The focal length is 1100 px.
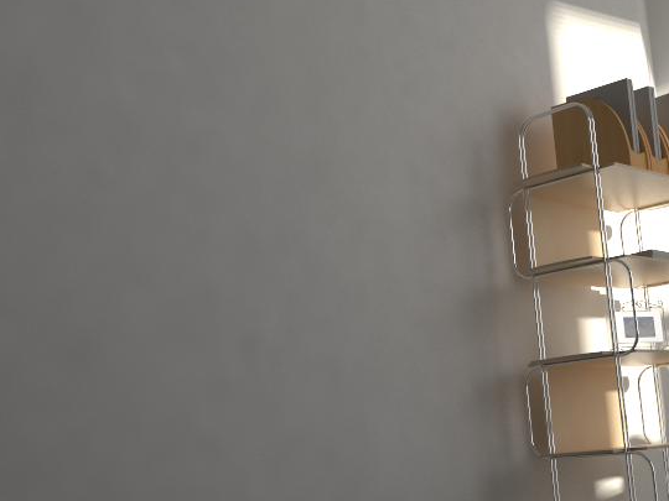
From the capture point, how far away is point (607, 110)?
3.07 m

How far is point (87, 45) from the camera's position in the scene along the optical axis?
7.60 feet

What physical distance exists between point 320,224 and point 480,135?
73 centimetres

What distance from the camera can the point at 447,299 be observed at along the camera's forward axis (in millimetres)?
2942

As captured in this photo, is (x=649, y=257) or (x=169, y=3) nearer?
(x=169, y=3)

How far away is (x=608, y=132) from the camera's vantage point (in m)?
3.06

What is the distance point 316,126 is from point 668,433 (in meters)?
1.70

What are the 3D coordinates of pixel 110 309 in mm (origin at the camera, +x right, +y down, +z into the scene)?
(-446, 119, 2236)

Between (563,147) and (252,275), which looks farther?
(563,147)

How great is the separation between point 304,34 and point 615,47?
1490 mm

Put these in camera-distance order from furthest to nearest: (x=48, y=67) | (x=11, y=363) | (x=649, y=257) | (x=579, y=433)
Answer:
1. (x=579, y=433)
2. (x=649, y=257)
3. (x=48, y=67)
4. (x=11, y=363)

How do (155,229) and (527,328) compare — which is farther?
(527,328)

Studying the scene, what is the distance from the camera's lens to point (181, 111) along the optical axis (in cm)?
245

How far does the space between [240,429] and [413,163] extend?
0.93 metres

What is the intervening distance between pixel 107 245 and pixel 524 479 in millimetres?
1408

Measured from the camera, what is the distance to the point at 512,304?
3.13 m

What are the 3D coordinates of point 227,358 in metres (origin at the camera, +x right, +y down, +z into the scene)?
(-0.23, 0.23, 2.41)

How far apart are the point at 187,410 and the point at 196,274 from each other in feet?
0.96

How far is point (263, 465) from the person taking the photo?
2.42m

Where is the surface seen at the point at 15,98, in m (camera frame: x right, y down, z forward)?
(-0.62, -0.29, 2.18)

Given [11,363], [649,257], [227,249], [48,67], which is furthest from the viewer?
[649,257]

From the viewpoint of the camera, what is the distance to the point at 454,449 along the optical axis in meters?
2.85

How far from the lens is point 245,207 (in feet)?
8.28
